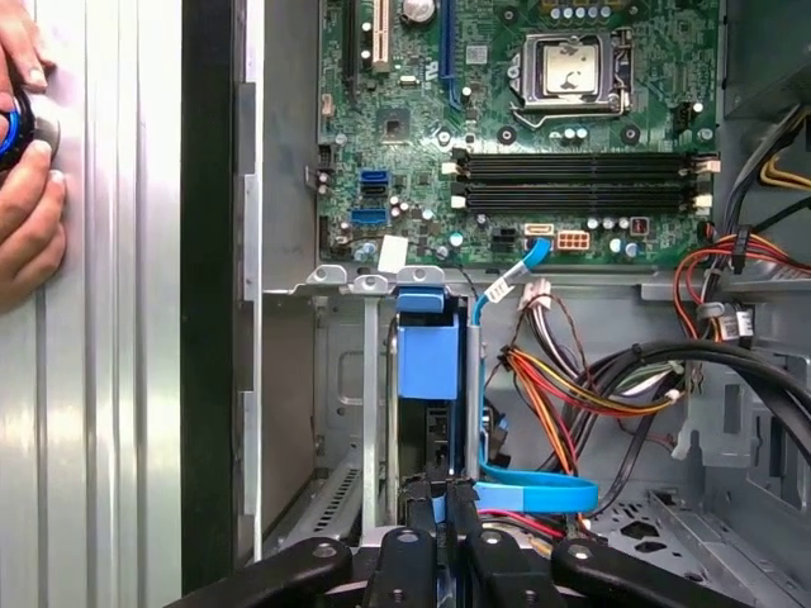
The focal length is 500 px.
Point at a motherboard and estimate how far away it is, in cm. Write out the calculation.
Pixel: (488, 127)
Endpoints: (319, 134), (715, 134)
Apparent span = 715 - 319 = 396 px
Real span ~ 24.6 cm
Depth = focal length * real span / apparent span = 500 * 24.6 / 396 = 31.1 cm
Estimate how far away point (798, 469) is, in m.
0.274
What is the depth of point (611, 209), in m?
0.304
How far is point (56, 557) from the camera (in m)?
0.367
